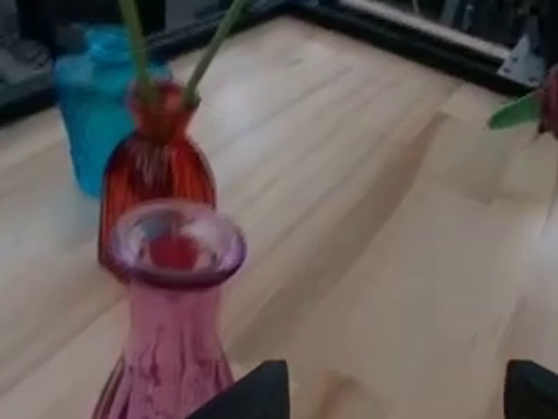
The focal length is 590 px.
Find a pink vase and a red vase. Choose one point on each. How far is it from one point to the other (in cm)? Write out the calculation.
Pink vase: at (176, 243), depth: about 15.3 cm
Red vase: at (156, 164), depth: about 29.7 cm
Difference in the image plane: about 7.3 cm
Depth difference = 29.7 - 15.3 = 14.4 cm
Straight-line distance = sqrt(difference in the image plane^2 + depth difference^2) = sqrt(7.3^2 + 14.4^2) = 16.1 cm
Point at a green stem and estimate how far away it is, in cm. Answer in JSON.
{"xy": [189, 95], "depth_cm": 28.9}
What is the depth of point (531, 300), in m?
0.412
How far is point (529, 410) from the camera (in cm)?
9.4
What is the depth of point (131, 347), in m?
0.168
